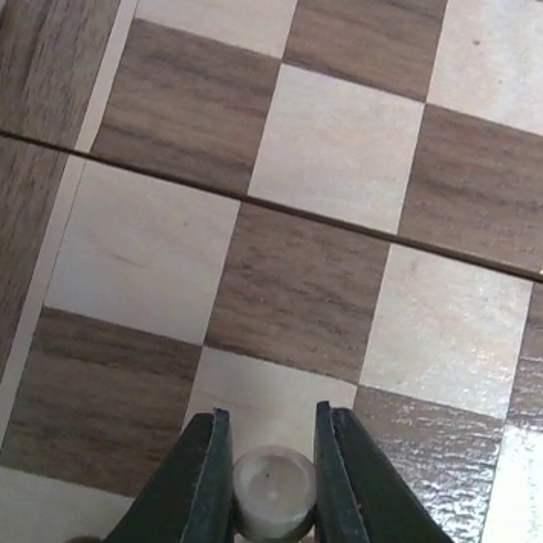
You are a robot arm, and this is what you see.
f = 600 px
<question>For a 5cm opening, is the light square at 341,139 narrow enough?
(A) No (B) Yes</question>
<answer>B</answer>
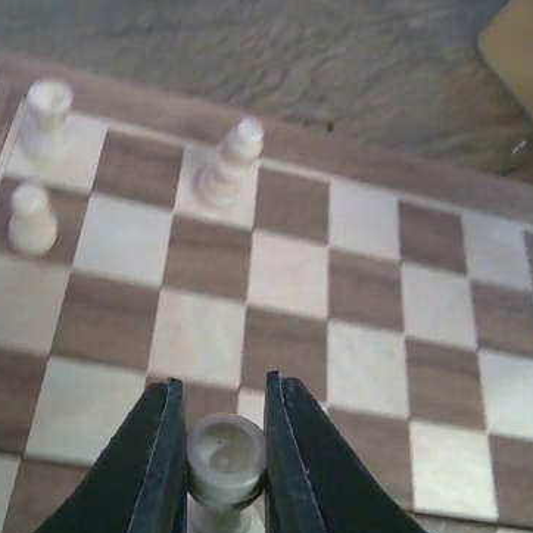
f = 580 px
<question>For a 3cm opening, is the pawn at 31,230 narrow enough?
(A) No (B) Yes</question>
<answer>B</answer>
